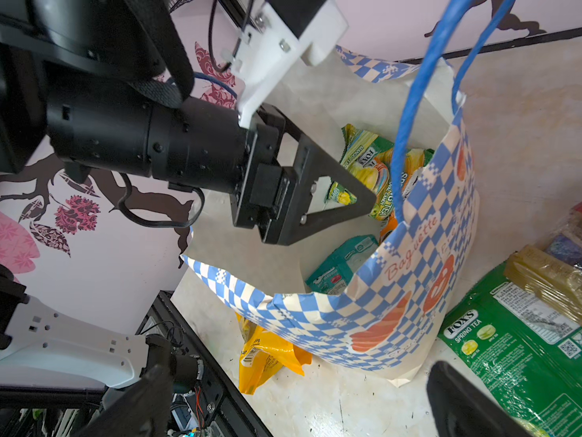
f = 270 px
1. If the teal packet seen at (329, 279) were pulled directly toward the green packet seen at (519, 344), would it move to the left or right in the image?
right
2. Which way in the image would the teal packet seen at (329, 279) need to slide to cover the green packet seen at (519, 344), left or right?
right
